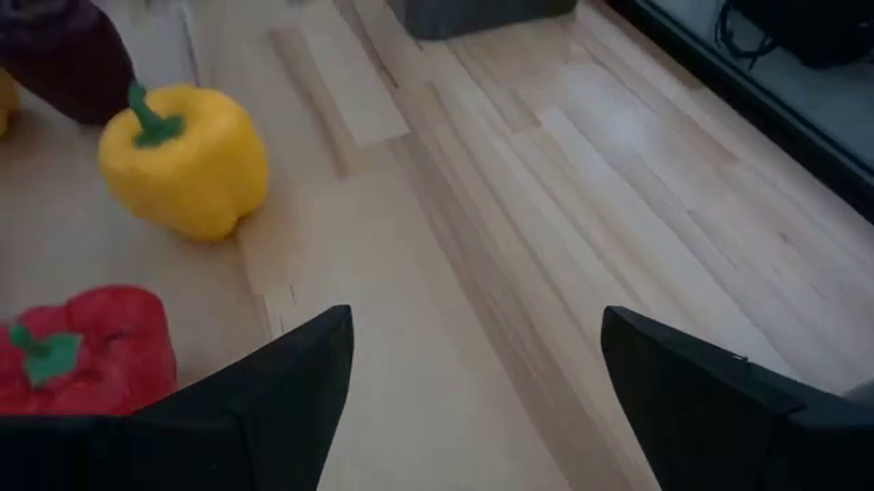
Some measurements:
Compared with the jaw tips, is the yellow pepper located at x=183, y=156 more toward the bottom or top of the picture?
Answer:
top
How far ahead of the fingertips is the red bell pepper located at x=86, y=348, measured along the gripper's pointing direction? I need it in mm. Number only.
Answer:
46
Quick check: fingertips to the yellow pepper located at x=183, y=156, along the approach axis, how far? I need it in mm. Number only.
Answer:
123
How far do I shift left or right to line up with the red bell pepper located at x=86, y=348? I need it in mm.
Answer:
144 to the left
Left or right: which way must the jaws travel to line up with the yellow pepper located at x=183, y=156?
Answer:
left
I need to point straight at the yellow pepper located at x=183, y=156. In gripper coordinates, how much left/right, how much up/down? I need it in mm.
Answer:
137 to the left, 22 up
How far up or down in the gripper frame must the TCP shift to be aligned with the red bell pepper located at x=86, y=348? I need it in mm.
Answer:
38 down
